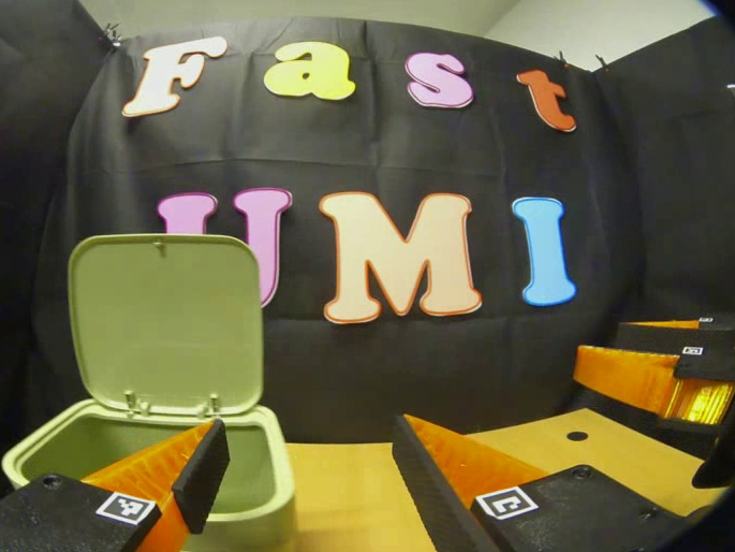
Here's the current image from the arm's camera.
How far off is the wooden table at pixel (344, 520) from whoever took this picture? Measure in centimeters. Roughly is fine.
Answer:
39 cm.
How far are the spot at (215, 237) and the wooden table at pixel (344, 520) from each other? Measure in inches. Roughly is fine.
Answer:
19 in.
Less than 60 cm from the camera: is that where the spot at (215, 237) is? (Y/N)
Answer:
Y.
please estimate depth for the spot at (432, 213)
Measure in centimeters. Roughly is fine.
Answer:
73 cm.
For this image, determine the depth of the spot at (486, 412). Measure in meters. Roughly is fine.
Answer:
0.73 m.
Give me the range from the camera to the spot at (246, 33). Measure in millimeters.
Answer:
700 mm.
